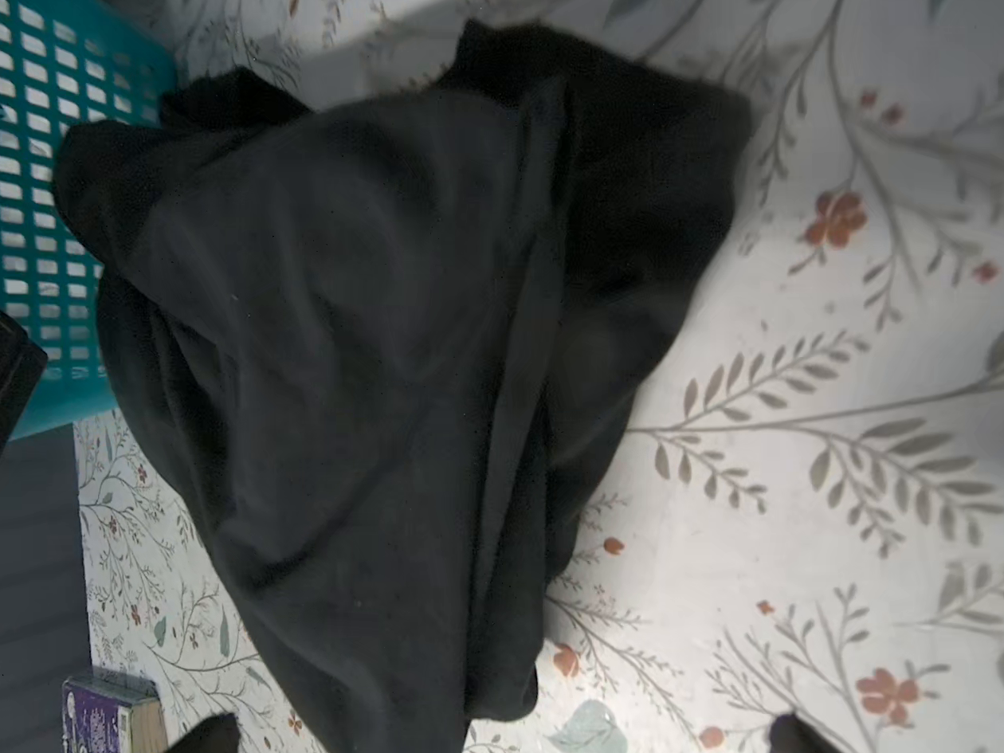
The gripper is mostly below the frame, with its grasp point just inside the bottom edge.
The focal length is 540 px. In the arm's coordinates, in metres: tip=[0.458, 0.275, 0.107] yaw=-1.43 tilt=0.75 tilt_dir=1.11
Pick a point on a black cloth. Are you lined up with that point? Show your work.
Black cloth: pixel (401, 281)
Spot straight below the gripper: (678, 594)
Gap right in the image ≈ -0.057 m
Gap up in the image ≈ 0.088 m
Image right, in the arm's axes = (cos(yaw), sin(yaw)) = (cos(-1.43), sin(-1.43)) = (0.140, -0.990)
Image up, in the arm's axes = (-sin(yaw), cos(yaw)) = (0.990, 0.140)
Move = gap right × image right + gap up × image up = -0.057 × (0.140, -0.990) + 0.088 × (0.990, 0.140) = (0.079, 0.069) m
New position = tip + move = (0.458, 0.275) + (0.079, 0.069) = (0.537, 0.344) m
Distance to move = √(0.079² + 0.069²) = 0.105 m
Lined up (within 0.02 m)? 0.105 ≥ 0.02, so no
